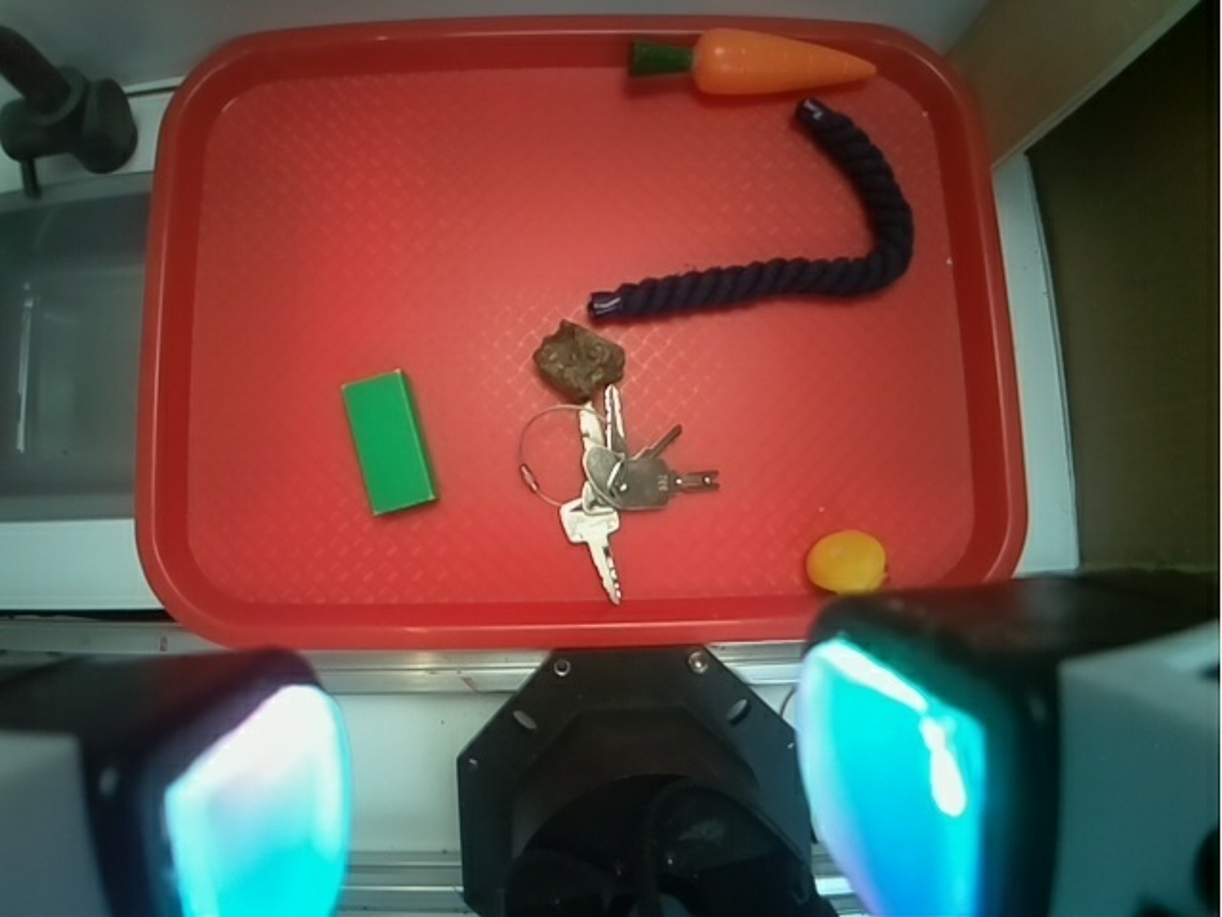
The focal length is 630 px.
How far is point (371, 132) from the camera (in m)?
0.317
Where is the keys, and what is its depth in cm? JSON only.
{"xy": [617, 482], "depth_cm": 30.0}
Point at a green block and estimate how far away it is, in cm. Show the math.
Pixel: (388, 442)
Opposite edges: (372, 376), (406, 509)
Apparent span = √((406 - 372)² + (509 - 376)²) = 137 px
Real span ≈ 6.6 cm
Depth = focal length · real span / apparent span = 630 · 6.6 / 137 = 30.4 cm
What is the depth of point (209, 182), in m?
0.313
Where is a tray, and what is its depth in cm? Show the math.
Pixel: (287, 211)
Opposite edges: (143, 338), (1008, 328)
Apparent span = √((1008 - 143)² + (338 - 328)²) = 865 px
Real span ≈ 42.3 cm
Depth = focal length · real span / apparent span = 630 · 42.3 / 865 = 30.8 cm
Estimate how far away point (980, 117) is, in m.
0.304
